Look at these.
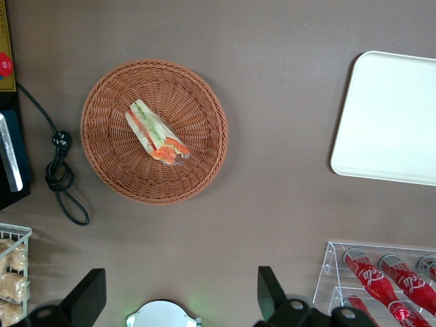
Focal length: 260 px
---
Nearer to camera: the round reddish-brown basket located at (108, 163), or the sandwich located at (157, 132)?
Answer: The sandwich
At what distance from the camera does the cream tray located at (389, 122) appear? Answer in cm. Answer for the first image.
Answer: About 57.5 centimeters
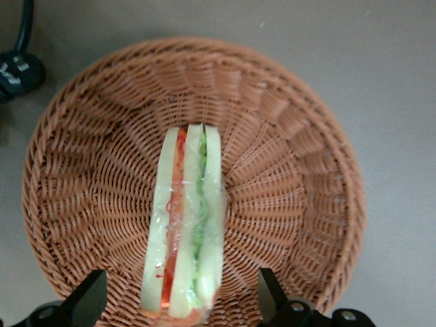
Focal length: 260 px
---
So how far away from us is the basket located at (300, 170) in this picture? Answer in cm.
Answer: About 24.7 centimeters
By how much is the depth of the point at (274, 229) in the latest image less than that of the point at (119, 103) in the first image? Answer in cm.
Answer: 29.2 centimeters
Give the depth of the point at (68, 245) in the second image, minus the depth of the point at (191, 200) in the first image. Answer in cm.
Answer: -36.9 centimeters
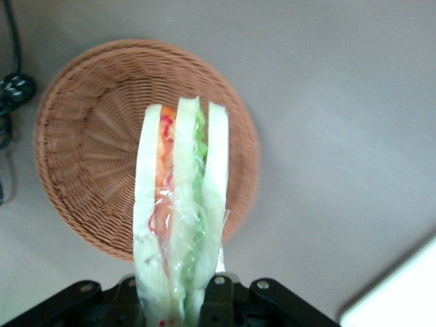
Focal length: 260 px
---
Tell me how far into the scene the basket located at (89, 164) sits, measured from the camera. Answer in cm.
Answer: About 38.6 centimeters
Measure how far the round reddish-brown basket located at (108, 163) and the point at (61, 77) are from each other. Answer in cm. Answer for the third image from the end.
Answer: About 20.2 centimeters
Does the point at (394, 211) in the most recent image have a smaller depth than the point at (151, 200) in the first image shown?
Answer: Yes
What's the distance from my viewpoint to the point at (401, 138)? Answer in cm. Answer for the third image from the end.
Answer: About 58.5 centimeters
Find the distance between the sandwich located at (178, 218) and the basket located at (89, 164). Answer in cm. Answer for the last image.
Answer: About 32.1 centimeters
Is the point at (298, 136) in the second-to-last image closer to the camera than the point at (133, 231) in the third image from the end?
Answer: Yes
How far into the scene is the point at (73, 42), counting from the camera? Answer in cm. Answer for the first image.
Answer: About 52.7 centimeters
